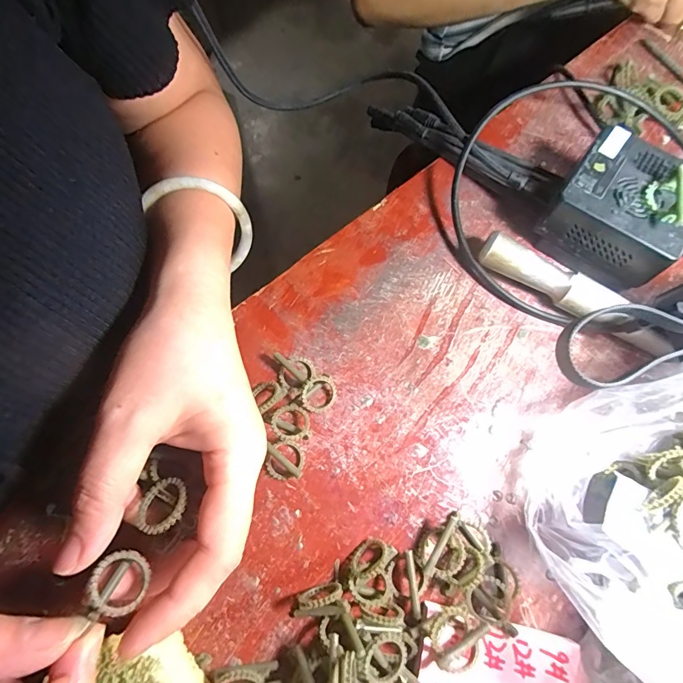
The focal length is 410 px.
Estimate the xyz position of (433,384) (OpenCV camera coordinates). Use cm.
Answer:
(5.7, 2.7, 25.9)

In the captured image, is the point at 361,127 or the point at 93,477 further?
the point at 361,127

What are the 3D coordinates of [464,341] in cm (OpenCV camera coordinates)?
(8.0, 0.0, 26.9)

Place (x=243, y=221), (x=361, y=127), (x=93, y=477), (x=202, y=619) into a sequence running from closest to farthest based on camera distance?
(x=93, y=477) → (x=202, y=619) → (x=243, y=221) → (x=361, y=127)

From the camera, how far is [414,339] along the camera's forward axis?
0.269 metres

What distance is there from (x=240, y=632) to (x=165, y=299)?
173 millimetres

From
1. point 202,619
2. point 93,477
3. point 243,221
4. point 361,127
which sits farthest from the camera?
point 361,127

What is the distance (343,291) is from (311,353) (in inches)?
1.91

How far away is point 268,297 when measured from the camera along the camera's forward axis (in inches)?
10.88

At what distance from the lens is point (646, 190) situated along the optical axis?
0.828 ft

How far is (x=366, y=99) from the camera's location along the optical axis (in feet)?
4.300

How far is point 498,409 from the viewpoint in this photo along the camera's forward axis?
255 millimetres

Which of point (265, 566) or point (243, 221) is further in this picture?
point (243, 221)

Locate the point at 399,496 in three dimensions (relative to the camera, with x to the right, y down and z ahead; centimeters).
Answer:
(3.3, 8.8, 23.6)

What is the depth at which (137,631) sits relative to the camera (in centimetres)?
15.1

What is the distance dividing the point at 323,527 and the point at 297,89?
1536 mm

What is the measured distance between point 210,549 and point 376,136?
4.441 ft

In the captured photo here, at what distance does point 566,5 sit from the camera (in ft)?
1.276

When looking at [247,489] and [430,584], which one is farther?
[430,584]

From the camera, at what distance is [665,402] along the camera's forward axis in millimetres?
208

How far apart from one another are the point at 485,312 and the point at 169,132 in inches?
9.13

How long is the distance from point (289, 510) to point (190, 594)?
82mm

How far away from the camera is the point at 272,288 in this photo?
27.9 cm
